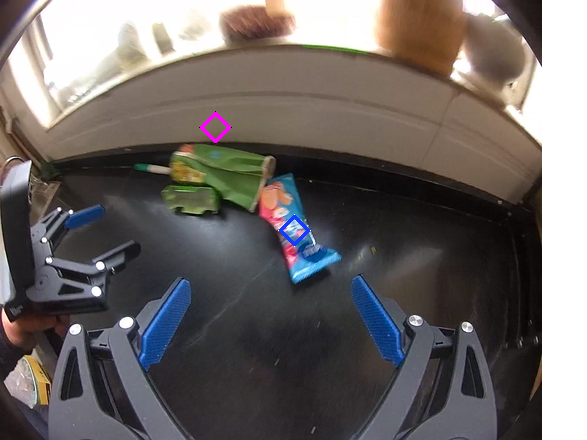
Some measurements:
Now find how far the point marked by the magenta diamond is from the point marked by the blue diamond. 16.7 cm
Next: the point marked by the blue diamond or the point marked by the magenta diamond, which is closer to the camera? the point marked by the blue diamond
